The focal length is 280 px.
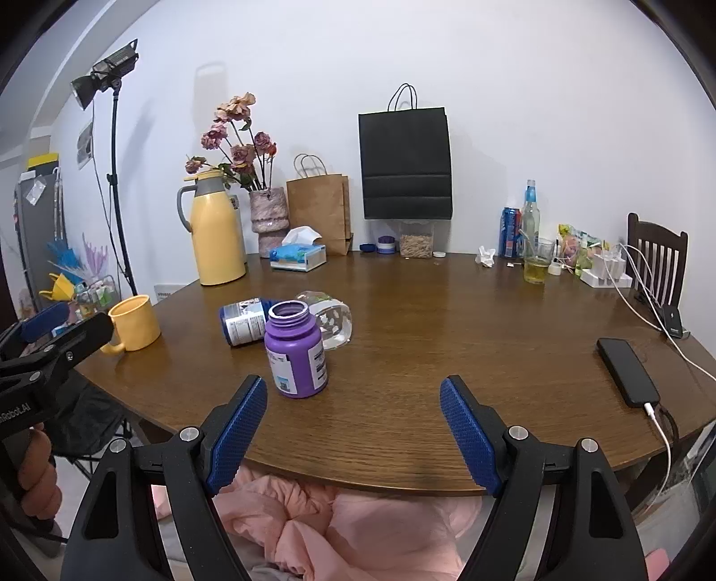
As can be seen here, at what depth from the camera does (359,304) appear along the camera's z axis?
514mm

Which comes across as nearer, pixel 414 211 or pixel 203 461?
pixel 203 461

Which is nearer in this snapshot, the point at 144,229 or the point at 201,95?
the point at 201,95

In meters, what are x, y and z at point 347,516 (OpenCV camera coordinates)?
(-0.007, 0.246, 0.247)

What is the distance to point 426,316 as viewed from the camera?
1.483 feet

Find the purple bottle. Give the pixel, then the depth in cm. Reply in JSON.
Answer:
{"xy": [295, 350], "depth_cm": 26.4}

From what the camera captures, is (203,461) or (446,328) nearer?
(203,461)

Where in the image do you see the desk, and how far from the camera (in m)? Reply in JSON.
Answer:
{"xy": [446, 340], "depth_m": 0.379}

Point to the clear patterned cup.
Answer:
[328,319]

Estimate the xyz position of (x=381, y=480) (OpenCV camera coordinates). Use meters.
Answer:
(0.023, 0.145, 0.191)

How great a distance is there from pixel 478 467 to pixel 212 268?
728mm

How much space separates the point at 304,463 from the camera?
0.692 feet

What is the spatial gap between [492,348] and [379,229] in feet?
2.05

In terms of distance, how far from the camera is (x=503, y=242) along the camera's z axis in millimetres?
764

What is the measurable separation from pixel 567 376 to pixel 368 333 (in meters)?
0.30

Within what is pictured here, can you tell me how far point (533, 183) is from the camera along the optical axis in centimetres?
65.5

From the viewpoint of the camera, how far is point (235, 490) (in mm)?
258

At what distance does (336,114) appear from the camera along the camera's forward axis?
0.74 metres

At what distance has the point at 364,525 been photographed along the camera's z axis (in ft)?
0.73

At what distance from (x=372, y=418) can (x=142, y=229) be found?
1530 mm
